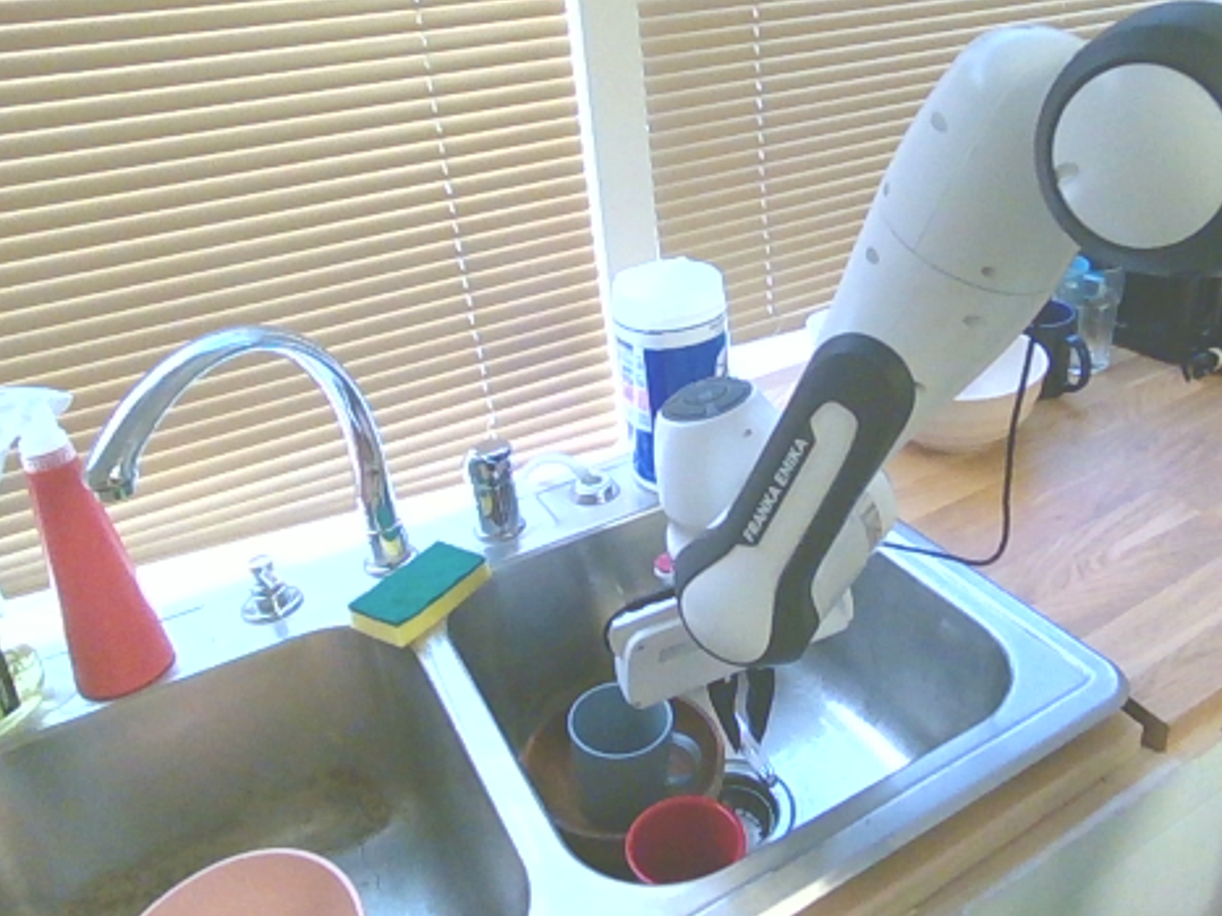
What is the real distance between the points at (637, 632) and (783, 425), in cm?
28.6
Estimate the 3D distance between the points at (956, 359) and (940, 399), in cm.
2.5
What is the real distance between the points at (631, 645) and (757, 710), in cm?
15.4
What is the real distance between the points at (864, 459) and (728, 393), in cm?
18.6
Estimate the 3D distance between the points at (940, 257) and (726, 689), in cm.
46.9
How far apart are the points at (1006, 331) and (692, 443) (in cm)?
24.8
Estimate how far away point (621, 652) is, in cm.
78.8
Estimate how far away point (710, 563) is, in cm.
63.4
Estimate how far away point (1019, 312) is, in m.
0.551
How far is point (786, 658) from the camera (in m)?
0.640
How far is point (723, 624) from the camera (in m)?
0.634
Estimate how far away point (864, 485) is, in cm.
57.2
